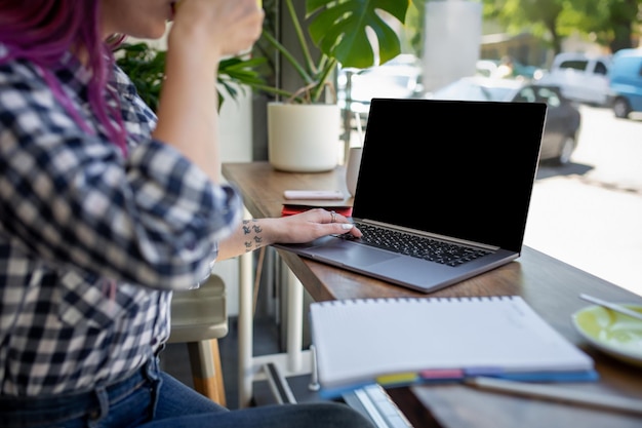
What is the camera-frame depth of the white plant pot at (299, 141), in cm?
169.2
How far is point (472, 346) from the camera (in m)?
0.584
